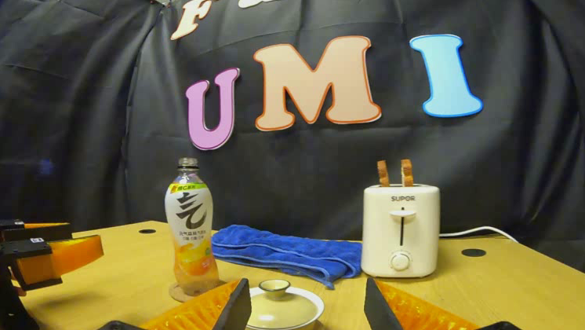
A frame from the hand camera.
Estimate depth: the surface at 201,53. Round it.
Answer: 0.96 m
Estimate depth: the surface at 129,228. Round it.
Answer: 0.78 m
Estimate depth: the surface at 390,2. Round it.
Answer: 0.68 m
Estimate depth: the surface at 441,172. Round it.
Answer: 0.59 m
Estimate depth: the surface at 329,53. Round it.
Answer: 0.73 m
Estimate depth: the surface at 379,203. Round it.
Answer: 0.39 m
